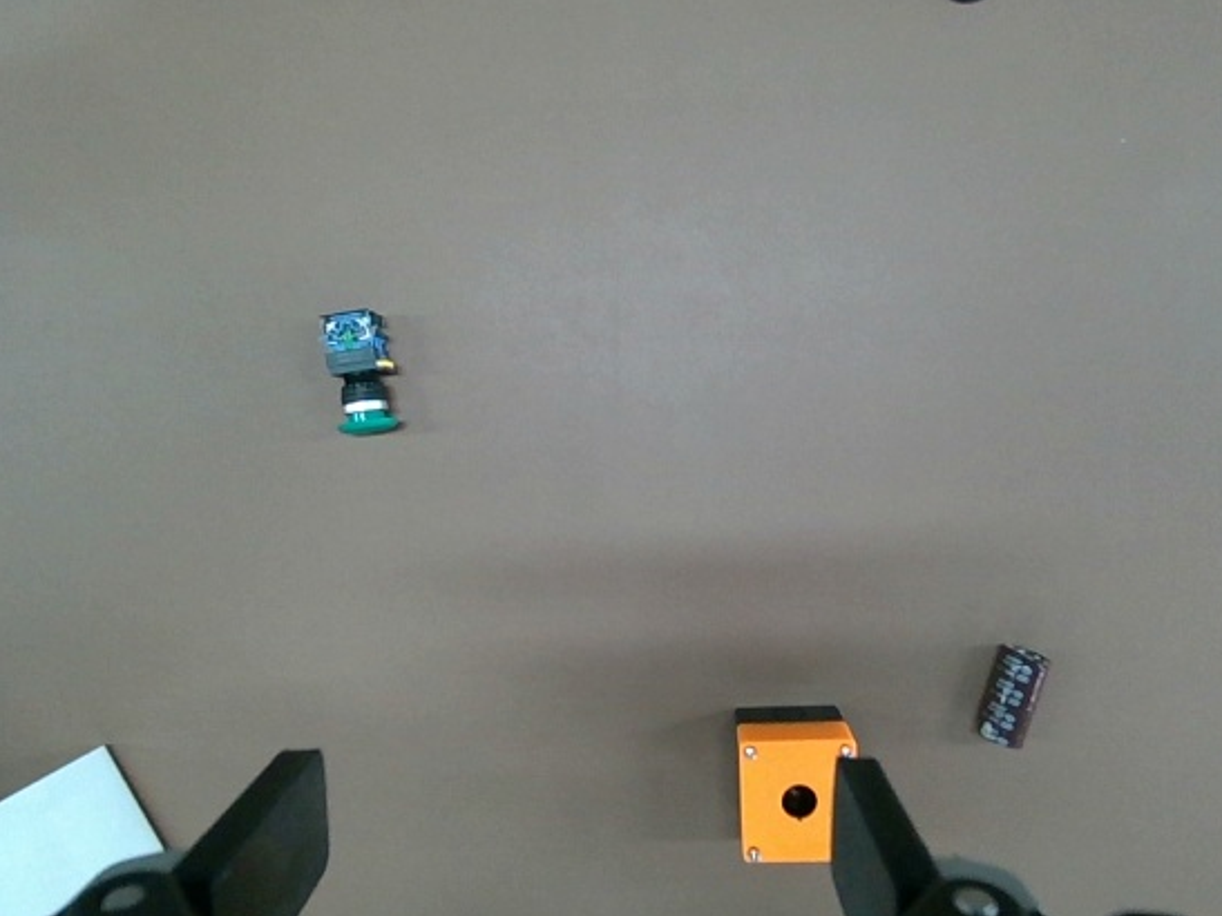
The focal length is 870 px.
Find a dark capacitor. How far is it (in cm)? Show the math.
Pixel: (1013, 695)
Opposite edges: (995, 741), (1026, 648)
Size in pixels = sqrt((1026 - 995)**2 + (741 - 648)**2) = 98 px
True size ~ 6.5 cm
Depth = focal length * true size / size in pixels = 870 * 6.5 / 98 = 57.7 cm
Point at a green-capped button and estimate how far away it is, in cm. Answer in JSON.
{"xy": [360, 369], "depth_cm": 56.3}
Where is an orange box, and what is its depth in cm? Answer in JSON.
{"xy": [789, 787], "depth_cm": 53.9}
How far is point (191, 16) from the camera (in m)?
0.58
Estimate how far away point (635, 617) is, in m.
0.59
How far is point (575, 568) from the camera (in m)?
0.59
